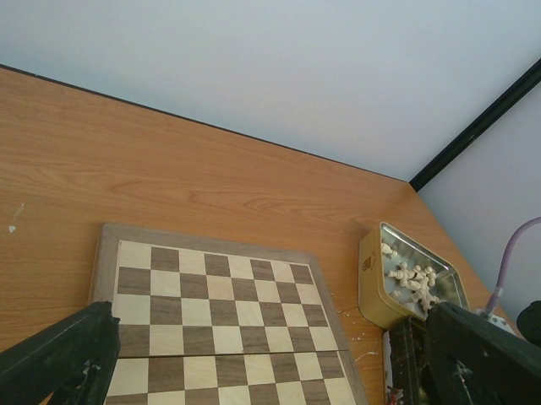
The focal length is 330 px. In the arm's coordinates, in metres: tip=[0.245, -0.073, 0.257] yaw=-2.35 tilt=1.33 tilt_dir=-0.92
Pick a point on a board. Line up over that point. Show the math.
Board: pixel (230, 322)
Spot straight below the gripper: below the picture
Offset right in the picture ≈ 0.072 m
Offset up in the picture ≈ 0.132 m
Picture right, in the arm's axes = (cos(yaw), sin(yaw)) = (cos(-2.35), sin(-2.35)) = (-0.703, -0.711)
Picture up, in the arm's axes = (-sin(yaw), cos(yaw)) = (0.711, -0.703)
Move = offset right × picture right + offset up × picture up = 0.072 × (-0.703, -0.711) + 0.132 × (0.711, -0.703) = (0.043, -0.144) m
New position = tip + move = (0.245, -0.073) + (0.043, -0.144) = (0.288, -0.217) m
Distance to move = √(0.043² + (-0.144)²) = 0.150 m
Lined up before moving (within 0.02 m)? 0.150 ≥ 0.02, so no
